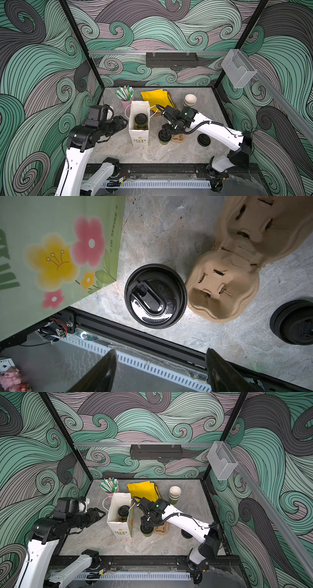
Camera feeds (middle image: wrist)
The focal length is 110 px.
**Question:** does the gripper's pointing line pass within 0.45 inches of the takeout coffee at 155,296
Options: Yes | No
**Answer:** No

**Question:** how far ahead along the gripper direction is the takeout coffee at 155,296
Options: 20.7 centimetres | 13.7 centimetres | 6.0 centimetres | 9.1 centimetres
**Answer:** 6.0 centimetres

